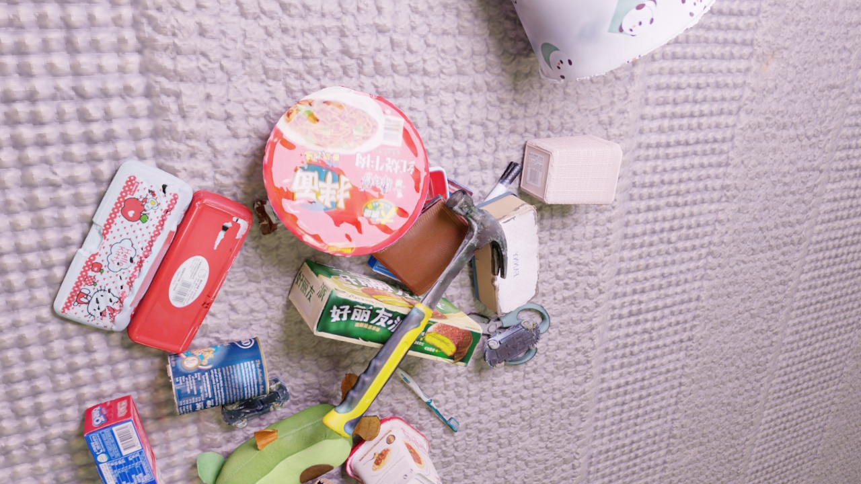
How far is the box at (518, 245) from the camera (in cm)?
89.4
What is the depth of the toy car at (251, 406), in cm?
82.8
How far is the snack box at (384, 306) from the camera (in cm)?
82.2
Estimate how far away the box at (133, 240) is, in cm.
70.5
